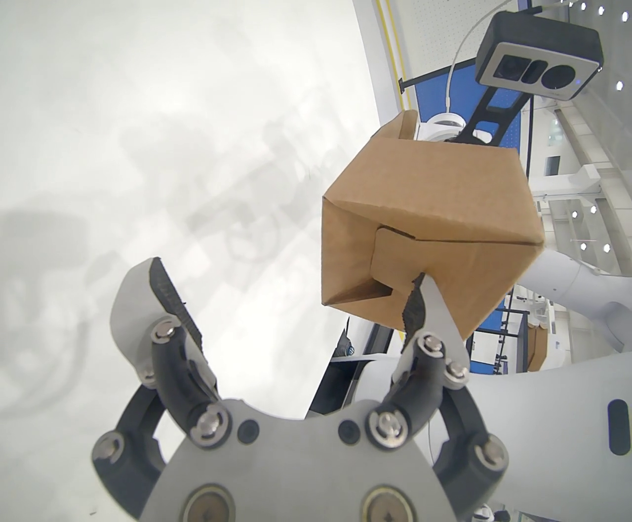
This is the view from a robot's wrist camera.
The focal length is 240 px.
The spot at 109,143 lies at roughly 6.3 in from the camera.
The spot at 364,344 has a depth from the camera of 84.6 in.
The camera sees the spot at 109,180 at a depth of 6.4 in.
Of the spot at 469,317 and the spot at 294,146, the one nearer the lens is the spot at 469,317.
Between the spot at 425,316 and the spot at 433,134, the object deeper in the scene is the spot at 433,134.
